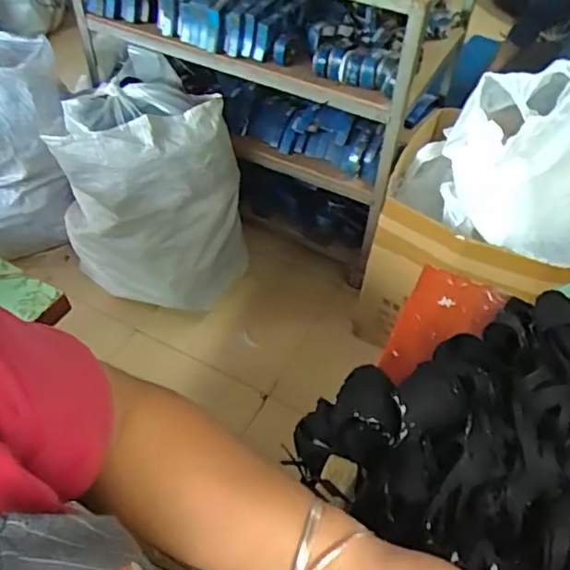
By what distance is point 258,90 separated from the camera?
171.6 cm

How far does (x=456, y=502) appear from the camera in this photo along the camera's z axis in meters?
0.479

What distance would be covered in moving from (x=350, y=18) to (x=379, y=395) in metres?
1.341

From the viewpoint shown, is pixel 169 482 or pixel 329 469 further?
pixel 329 469

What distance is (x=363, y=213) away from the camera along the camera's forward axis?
187.7 cm

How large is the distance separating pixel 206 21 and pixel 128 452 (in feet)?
4.470

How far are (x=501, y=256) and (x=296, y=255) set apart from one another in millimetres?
736

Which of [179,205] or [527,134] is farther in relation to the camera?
[179,205]

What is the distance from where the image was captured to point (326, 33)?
1.593 meters

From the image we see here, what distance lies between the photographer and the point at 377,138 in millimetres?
1724

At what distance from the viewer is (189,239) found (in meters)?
1.688

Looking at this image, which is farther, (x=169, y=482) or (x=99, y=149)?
(x=99, y=149)

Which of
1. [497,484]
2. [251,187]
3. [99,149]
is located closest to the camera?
[497,484]

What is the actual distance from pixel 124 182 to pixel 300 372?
2.427 ft

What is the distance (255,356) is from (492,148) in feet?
2.987

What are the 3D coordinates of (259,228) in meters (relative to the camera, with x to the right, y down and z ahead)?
(-0.087, -0.195, 1.988)

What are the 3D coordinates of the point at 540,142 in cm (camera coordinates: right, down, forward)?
(55.0, -30.6, 124.5)

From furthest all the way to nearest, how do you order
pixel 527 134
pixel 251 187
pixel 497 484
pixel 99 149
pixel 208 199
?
pixel 251 187 → pixel 208 199 → pixel 99 149 → pixel 527 134 → pixel 497 484

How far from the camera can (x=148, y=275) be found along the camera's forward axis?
66.60 inches

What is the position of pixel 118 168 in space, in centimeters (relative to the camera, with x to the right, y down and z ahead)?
(-44.1, -30.9, 153.4)

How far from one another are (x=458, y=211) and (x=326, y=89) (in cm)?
47.7

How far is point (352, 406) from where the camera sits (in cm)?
54.7

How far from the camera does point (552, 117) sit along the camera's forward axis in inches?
49.18
